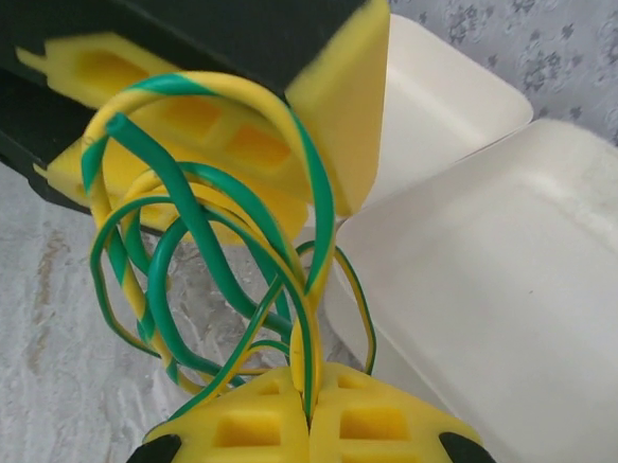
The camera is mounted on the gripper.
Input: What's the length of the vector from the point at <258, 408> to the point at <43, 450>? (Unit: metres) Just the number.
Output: 0.261
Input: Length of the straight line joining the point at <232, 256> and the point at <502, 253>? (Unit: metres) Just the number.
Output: 0.266
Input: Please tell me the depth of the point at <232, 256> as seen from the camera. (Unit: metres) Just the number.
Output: 0.363
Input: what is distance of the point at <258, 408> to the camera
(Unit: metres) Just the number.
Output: 0.072
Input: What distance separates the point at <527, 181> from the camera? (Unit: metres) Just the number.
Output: 0.490
